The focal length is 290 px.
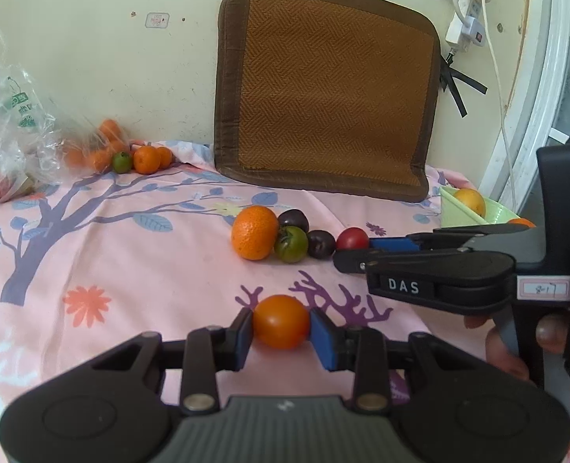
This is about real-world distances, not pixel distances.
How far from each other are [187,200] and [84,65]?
0.295 metres

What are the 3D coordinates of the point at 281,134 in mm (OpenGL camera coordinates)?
(-5, 152, -443)

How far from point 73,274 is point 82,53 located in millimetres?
360

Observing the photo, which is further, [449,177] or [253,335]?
[449,177]

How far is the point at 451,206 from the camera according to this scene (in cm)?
34.5

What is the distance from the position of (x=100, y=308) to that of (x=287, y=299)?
0.373 feet

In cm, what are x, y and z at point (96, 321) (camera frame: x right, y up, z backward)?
(-11.0, -5.1, -13.9)

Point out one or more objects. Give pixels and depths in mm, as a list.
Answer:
- orange tomato (281,321): 141 mm

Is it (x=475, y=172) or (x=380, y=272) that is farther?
(x=475, y=172)

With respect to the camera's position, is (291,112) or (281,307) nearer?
(281,307)

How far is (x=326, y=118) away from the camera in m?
0.440

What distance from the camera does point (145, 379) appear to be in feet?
0.218

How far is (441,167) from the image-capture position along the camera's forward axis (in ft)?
1.874

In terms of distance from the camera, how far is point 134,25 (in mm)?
303

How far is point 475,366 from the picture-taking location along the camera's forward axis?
0.215 ft

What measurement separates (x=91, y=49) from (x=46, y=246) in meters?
0.322

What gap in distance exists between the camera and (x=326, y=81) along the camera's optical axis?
41.1 centimetres

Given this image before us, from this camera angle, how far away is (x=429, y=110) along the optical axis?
46.7 cm
